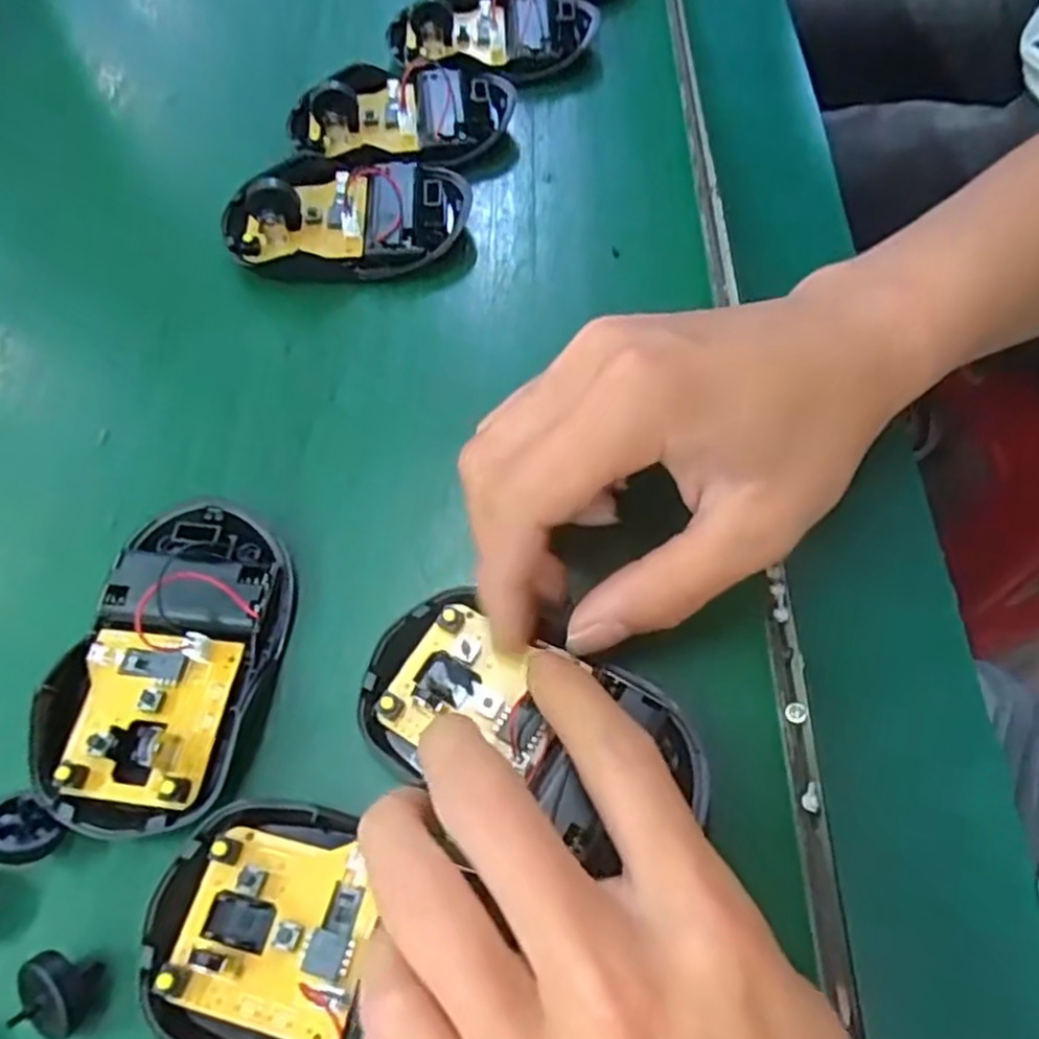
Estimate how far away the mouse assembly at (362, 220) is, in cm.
31.0
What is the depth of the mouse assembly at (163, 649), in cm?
22.9
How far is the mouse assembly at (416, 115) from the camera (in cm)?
33.9
